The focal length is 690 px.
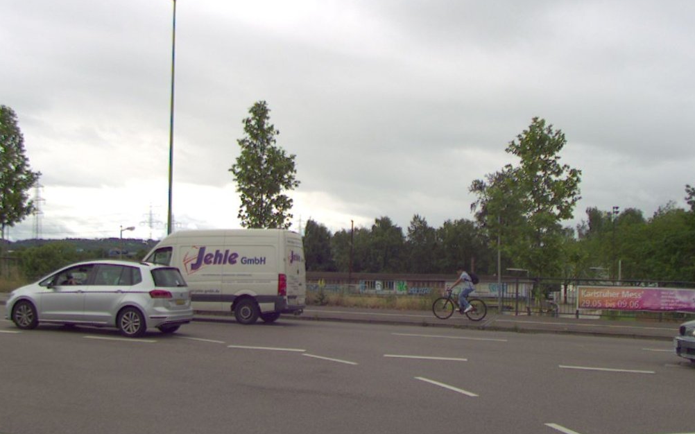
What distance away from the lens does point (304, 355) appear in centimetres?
1163

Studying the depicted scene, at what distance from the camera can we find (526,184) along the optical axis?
2436 centimetres

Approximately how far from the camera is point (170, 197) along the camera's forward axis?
28.3 metres

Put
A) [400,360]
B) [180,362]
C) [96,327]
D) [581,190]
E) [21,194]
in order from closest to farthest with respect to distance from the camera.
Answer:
1. [180,362]
2. [400,360]
3. [96,327]
4. [581,190]
5. [21,194]

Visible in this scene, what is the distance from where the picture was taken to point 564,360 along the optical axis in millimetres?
12424

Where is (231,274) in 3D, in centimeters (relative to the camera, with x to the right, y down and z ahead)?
(-328, 156, 1905)

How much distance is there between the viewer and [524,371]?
10.6 metres

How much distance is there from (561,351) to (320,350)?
5085 mm

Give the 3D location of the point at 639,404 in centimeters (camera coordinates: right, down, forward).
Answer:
(338, 211, 811)

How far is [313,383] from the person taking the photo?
8.61 m

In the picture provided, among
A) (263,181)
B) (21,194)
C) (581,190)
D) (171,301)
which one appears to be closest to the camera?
(171,301)

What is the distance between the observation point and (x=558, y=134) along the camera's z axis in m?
25.5

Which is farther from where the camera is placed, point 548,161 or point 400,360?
point 548,161

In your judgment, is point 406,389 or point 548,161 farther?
point 548,161

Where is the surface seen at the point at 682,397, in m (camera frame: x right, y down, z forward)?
(4.18, 2.19, 8.77)

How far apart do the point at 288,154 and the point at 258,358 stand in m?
17.9

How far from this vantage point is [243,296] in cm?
1916

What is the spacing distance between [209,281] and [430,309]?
8585 millimetres

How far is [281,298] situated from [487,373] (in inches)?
363

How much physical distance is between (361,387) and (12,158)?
1078 inches

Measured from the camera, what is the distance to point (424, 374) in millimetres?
9891

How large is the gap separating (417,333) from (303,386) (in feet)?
30.1

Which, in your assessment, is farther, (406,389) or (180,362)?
(180,362)
